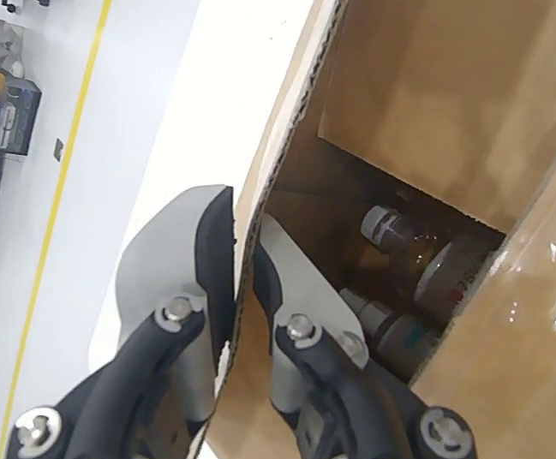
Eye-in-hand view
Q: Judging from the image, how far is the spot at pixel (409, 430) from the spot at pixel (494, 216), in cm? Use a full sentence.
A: The spot at pixel (494, 216) lies at a distance from the spot at pixel (409, 430) of about 12.4 cm.
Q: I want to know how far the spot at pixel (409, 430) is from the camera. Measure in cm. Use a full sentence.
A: The spot at pixel (409, 430) sits 7.7 cm from the camera.
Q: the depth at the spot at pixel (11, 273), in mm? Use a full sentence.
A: The range from the camera to the spot at pixel (11, 273) is 2817 mm.
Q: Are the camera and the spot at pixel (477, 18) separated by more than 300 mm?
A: no
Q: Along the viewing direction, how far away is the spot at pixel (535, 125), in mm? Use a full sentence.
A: The depth of the spot at pixel (535, 125) is 156 mm.
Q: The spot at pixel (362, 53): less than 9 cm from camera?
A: no
